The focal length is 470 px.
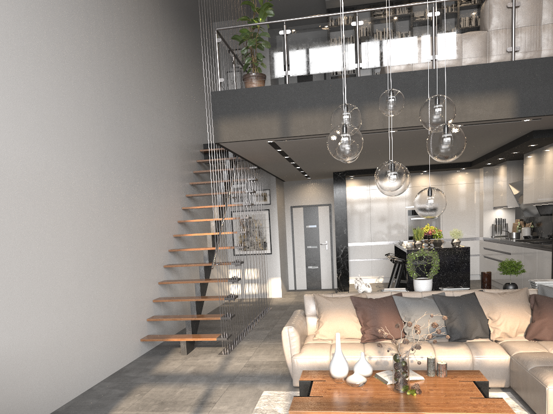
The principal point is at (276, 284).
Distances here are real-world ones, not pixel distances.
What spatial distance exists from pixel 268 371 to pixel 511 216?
22.1 feet

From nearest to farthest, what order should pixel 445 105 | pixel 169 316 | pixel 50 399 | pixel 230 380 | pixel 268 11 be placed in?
pixel 445 105 < pixel 50 399 < pixel 230 380 < pixel 268 11 < pixel 169 316

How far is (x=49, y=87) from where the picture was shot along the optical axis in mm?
4512

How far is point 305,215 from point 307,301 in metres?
6.36

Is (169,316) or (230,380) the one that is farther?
(169,316)

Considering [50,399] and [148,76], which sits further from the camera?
[148,76]

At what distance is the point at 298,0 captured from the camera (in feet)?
30.3

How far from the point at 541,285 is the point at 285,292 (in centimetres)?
671

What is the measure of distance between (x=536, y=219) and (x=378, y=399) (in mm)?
6590

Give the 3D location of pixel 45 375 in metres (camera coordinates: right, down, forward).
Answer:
(-2.11, 0.84, 4.33)

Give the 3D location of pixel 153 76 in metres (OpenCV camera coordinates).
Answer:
(-1.80, -3.03, 6.90)

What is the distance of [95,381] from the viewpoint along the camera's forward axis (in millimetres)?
5135

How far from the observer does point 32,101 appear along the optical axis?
4.26 m

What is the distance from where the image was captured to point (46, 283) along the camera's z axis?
4381 millimetres

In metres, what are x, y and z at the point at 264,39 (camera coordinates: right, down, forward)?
(-0.14, -2.88, 5.56)

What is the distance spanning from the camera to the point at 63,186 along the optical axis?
15.4 feet

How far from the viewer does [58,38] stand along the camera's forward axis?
4.68 m

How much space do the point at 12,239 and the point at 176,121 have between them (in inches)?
177

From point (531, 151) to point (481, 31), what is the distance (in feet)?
9.29

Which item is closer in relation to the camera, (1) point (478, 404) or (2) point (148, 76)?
(1) point (478, 404)

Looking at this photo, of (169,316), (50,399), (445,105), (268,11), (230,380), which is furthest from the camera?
(169,316)

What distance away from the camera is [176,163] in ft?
25.4

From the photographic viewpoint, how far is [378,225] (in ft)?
33.3
